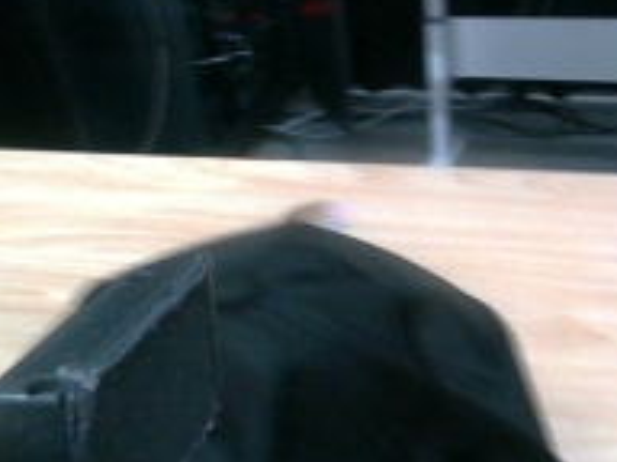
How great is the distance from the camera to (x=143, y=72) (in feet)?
5.590

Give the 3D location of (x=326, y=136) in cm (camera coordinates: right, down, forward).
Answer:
(6.1, -27.9, 210.2)

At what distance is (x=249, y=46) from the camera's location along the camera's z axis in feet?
6.615

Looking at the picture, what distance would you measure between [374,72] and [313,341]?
2028mm

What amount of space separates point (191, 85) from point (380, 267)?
1.599 metres

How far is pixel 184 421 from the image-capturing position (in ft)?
0.291

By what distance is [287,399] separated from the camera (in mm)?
184

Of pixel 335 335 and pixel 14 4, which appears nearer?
pixel 335 335

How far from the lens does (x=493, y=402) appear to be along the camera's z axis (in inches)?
8.09

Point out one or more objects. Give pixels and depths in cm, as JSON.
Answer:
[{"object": "cap", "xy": [384, 441], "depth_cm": 19.5}]

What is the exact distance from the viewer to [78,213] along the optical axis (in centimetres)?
54.6

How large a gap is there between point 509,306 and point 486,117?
5.930 feet

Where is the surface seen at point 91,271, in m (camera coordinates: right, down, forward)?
(-0.134, 0.026, 0.468)

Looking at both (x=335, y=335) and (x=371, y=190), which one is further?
(x=371, y=190)

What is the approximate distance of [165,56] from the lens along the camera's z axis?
1700 mm

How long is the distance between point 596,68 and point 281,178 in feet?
4.462

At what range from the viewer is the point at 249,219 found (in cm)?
49.8

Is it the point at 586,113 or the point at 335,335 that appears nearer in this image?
the point at 335,335
